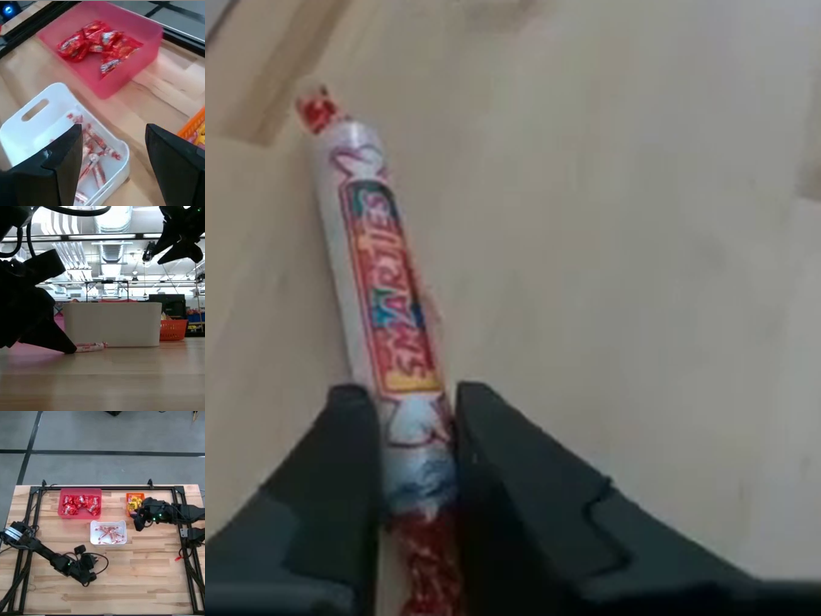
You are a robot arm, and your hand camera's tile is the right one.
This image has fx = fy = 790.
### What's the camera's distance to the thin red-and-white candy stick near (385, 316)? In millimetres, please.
approximately 103 millimetres

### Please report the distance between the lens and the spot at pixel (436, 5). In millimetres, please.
approximately 141 millimetres

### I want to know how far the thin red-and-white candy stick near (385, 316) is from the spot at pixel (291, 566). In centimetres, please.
approximately 4.8 centimetres

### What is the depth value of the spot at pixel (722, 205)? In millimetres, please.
approximately 121 millimetres

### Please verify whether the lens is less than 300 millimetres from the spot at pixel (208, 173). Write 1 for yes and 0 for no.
1

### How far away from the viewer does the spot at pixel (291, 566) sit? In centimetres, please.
approximately 5.9 centimetres

